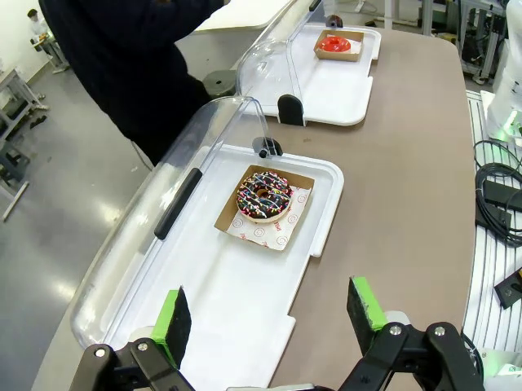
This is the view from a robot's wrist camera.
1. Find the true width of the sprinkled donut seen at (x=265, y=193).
approximately 0.091 meters
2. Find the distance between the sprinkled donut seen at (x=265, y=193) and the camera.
approximately 0.496 meters
